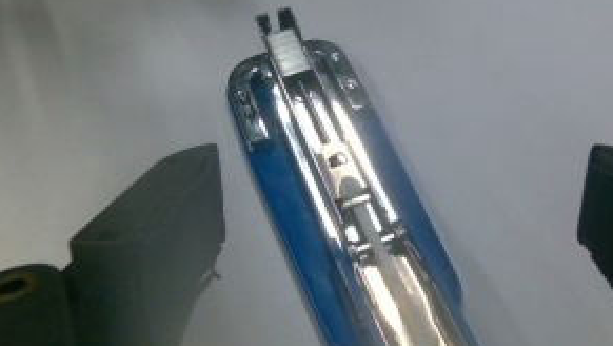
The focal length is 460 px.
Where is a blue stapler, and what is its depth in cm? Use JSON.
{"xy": [361, 243], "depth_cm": 13.9}
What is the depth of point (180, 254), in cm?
7.5
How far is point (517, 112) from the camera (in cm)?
20.5
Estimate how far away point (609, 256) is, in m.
0.087
